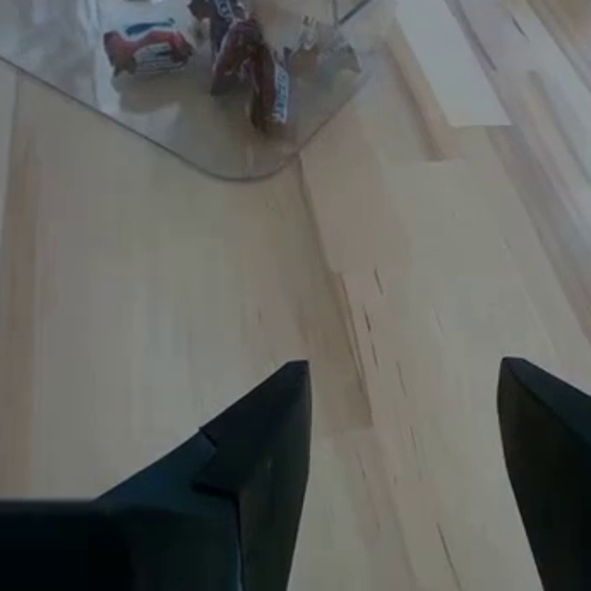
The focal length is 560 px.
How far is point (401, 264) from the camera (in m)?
0.263
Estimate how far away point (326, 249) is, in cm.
26.1
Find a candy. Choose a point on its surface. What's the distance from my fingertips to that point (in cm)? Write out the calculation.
Where the fingertips would meet: at (393, 382), depth ≈ 10.9 cm
Candy: at (149, 50), depth ≈ 28.9 cm
Forward = object depth - fingertip depth = 28.9 - 10.9 = 18.0 cm
Right of the fingertips ≈ -10.9 cm
Down from the fingertips ≈ -14.2 cm
Straight-line distance = sqrt(forward^2 + right^2 + down^2) = sqrt(18.0^2 + (-10.9)^2 + (-14.2)^2) = 25.4 cm
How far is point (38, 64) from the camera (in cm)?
29.6
